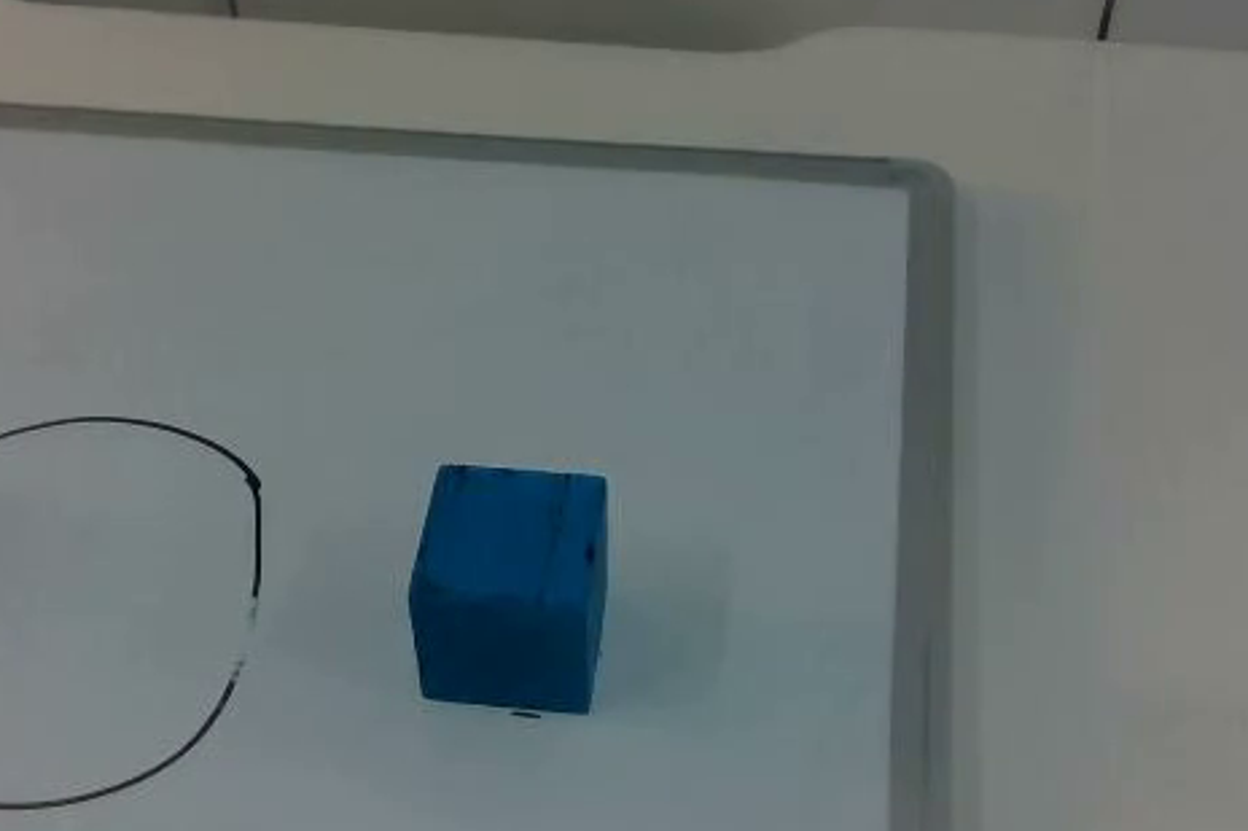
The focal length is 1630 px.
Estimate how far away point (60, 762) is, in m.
0.47
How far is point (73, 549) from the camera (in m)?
0.52
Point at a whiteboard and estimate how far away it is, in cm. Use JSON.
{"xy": [334, 318], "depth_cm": 59.2}
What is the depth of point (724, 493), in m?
0.53
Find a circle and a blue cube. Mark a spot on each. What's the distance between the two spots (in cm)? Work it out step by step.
Circle: at (17, 638), depth ≈ 49.9 cm
Blue cube: at (507, 584), depth ≈ 43.6 cm
Gap in the image plane ≈ 15.0 cm
Depth gap = 49.9 - 43.6 = 6.3 cm
Straight-line distance = √(gap in the image plane² + depth gap²) = √(15.0² + 6.3²) = 16.3 cm
